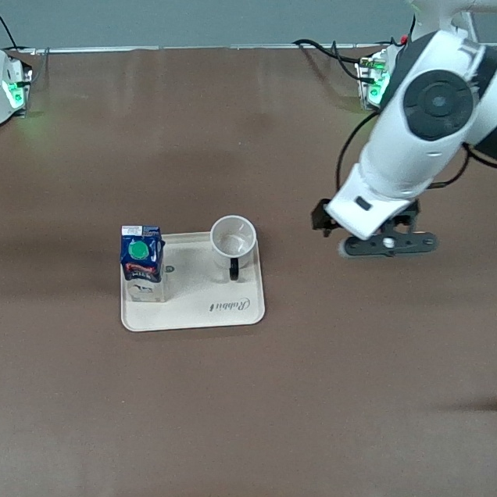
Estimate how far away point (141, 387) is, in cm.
105.3
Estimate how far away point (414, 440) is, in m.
1.00
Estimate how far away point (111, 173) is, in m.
1.23
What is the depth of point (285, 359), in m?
1.06
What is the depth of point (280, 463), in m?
0.99
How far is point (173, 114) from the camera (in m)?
1.28
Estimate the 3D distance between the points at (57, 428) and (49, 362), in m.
0.14
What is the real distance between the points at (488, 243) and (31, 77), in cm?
117.5
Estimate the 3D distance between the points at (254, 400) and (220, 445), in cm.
11.0
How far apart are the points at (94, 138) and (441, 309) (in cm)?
88.8
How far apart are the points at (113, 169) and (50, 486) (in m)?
0.71
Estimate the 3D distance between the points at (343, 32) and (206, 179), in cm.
163.4
